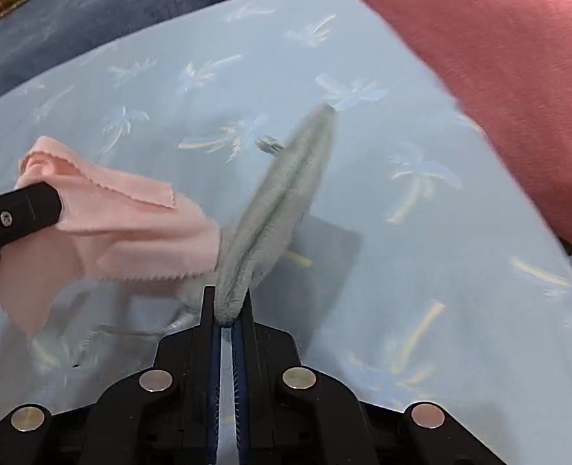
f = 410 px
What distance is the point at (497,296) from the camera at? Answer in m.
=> 0.159 metres.
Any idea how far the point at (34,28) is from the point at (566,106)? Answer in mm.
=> 759 millimetres.
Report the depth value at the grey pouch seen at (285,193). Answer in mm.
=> 131 millimetres.
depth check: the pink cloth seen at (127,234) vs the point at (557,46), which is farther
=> The point at (557,46).
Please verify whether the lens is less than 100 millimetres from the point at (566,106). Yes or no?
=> No.
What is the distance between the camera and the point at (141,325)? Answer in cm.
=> 18.4 centimetres.
